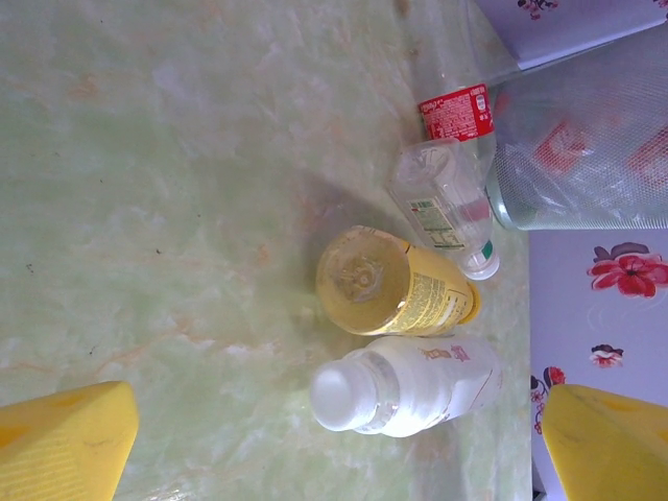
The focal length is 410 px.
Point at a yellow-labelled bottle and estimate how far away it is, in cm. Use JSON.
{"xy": [392, 284], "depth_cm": 23.3}
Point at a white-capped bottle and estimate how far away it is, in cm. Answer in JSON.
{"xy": [402, 384], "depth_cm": 25.2}
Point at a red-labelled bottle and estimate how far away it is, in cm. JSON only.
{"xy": [454, 110], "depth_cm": 37.8}
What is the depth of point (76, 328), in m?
0.172
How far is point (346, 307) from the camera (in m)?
0.247
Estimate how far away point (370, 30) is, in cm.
35.3
